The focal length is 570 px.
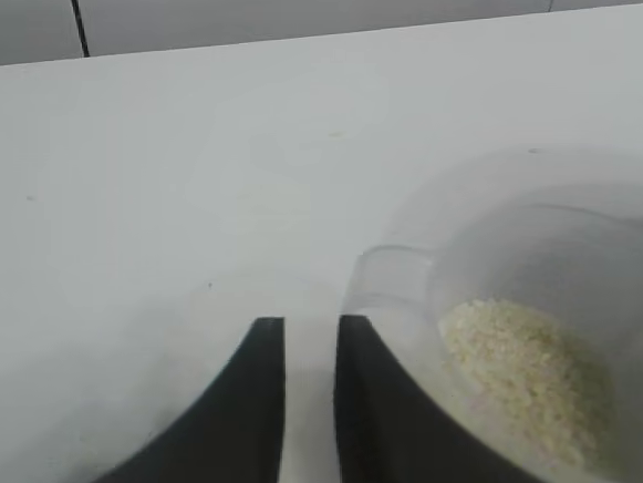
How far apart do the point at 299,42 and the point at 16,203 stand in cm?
20.1

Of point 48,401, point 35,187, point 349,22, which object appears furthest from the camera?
point 349,22

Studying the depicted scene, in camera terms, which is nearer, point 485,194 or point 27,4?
point 485,194

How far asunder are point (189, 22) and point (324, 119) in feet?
0.531

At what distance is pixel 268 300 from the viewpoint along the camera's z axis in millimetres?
225

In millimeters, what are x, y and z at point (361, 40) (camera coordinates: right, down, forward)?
(26, -132, 373)

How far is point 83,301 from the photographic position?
220mm

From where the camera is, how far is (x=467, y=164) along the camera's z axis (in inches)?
11.34

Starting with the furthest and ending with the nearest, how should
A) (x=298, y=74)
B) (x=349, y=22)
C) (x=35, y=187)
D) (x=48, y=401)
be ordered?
(x=349, y=22) > (x=298, y=74) > (x=35, y=187) > (x=48, y=401)

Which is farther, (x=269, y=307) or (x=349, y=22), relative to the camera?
(x=349, y=22)

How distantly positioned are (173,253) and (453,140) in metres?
0.157

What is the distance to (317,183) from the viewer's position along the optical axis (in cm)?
27.3

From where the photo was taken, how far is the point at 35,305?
218 millimetres

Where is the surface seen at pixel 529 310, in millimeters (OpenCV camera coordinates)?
(82, 27, 227)

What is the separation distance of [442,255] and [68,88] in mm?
225

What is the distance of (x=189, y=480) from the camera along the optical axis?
64 millimetres

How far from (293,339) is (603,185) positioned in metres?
0.174

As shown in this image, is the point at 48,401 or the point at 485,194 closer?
the point at 48,401

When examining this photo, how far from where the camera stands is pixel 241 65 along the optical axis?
344 mm

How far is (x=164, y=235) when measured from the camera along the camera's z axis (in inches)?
9.64

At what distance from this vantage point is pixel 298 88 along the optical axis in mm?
330

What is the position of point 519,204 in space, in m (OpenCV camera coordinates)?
(0.093, -0.018, 0.270)

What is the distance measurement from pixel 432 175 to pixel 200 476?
0.769 ft
